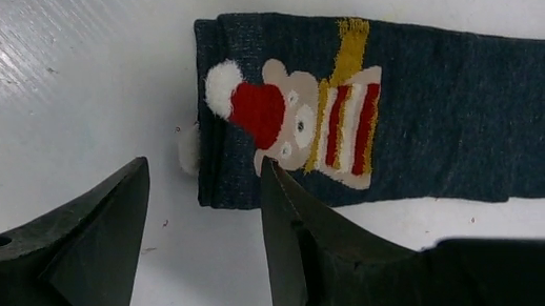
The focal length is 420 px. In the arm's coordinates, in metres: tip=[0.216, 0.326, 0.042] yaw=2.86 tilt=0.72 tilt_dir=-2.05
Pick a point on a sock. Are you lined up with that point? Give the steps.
Sock: at (376, 110)
Where the gripper would land, going straight down: (196, 154)
Offset right in the image ≈ 0.079 m
Offset up in the image ≈ 0.016 m
Image right, in the arm's axes = (cos(yaw), sin(yaw)) = (cos(2.86), sin(2.86)) = (-0.961, 0.278)
Image up, in the arm's axes = (-sin(yaw), cos(yaw)) = (-0.278, -0.961)
Move = offset right * image right + offset up * image up = 0.079 * (-0.961, 0.278) + 0.016 * (-0.278, -0.961) = (-0.080, 0.007) m
Target = tip + move = (0.216, 0.326) + (-0.080, 0.007) = (0.136, 0.333) m
Length of the move = sqrt((-0.080)^2 + 0.007^2) = 0.080 m
Lined up (within 0.02 m)? 0.080 >= 0.02, so no
